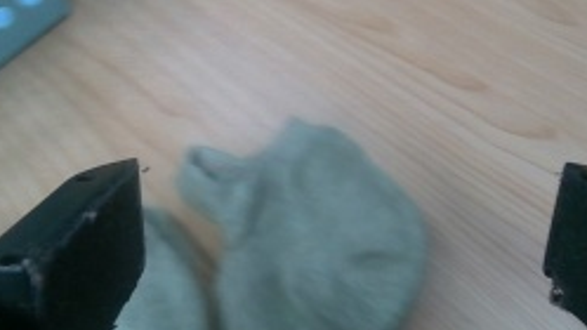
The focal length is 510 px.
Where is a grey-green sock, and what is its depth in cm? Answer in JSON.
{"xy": [317, 220], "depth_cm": 17.1}
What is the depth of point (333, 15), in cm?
23.3
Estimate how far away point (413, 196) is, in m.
0.194
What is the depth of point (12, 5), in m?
0.202
